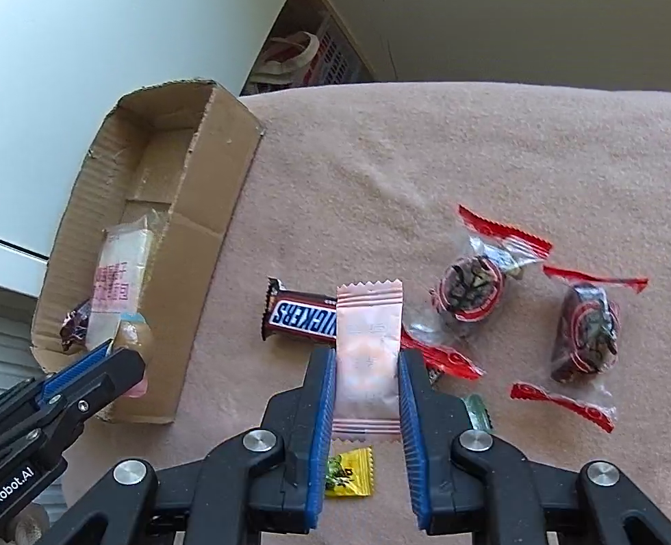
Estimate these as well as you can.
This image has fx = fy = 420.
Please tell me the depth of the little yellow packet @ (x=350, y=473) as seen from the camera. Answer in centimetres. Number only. 22.0
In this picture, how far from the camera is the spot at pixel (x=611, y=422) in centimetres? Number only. 15.6
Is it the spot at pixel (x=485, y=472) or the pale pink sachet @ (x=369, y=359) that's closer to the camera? spot at pixel (x=485, y=472)
